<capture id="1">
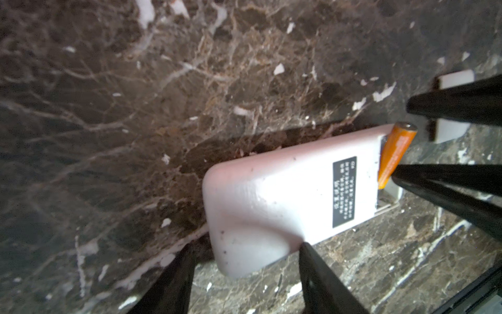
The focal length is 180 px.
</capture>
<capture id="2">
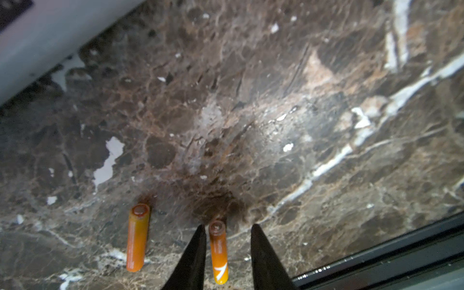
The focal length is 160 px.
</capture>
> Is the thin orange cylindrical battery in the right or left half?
left
